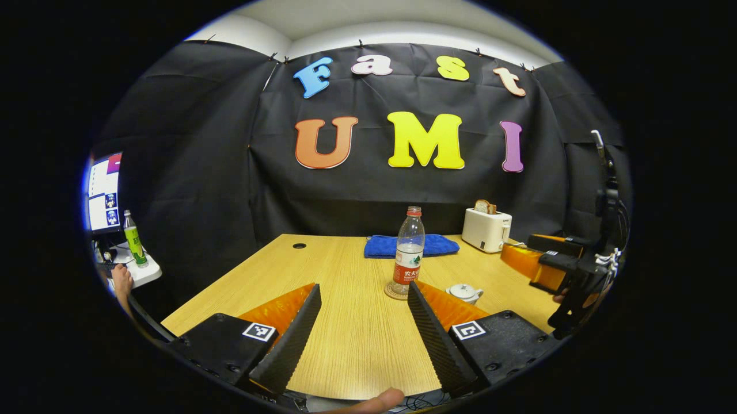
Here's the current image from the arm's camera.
(1) Give me the depth of the point at (376, 217). A rough figure will do.
Solution: 80 cm.
(2) Based on this photo, what's the distance between the round coaster near (397, 292) and the teapot near (465, 292)? A rough figure will do.
Solution: 16 cm.
(3) Depth estimate for the round coaster near (397, 292), please. A rough figure will do.
Solution: 37 cm.
(4) How far is the teapot near (465, 292) from where the picture was taken? A rough figure will do.
Solution: 25 cm.
(5) The point at (359, 229) or the wooden table near (350, 322), which one's closer?
Solution: The wooden table near (350, 322).
